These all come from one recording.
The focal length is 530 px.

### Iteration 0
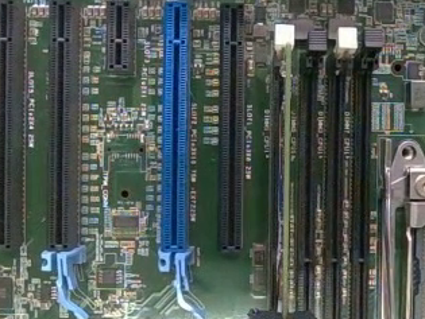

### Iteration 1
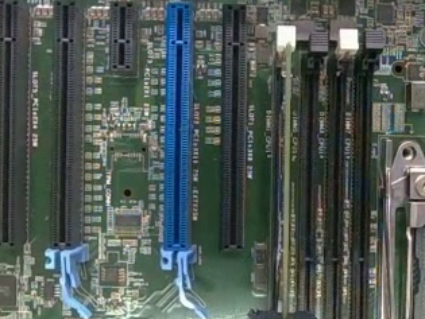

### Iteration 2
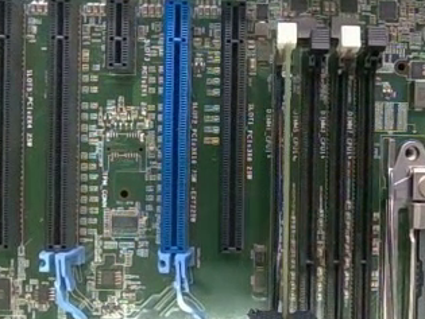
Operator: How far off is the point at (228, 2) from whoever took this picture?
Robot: 19.5 centimetres.
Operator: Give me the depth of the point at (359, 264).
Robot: 19.4 centimetres.
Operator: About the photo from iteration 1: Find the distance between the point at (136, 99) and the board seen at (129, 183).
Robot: 3.2 centimetres.
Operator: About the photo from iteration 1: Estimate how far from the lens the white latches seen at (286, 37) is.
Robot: 18.4 centimetres.
